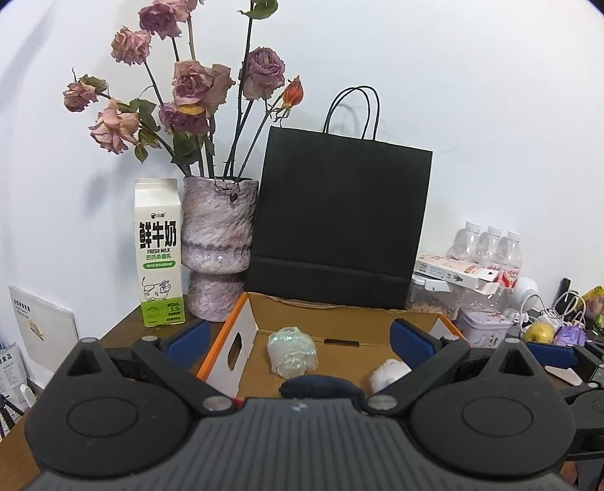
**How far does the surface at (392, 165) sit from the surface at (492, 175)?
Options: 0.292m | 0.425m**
0.292m

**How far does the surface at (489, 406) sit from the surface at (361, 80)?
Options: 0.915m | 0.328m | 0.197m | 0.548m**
0.548m

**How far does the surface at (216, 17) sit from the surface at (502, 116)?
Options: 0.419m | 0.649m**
0.649m

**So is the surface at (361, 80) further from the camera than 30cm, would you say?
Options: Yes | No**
Yes

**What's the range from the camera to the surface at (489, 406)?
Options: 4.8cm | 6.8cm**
4.8cm

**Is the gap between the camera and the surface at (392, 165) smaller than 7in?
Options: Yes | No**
No

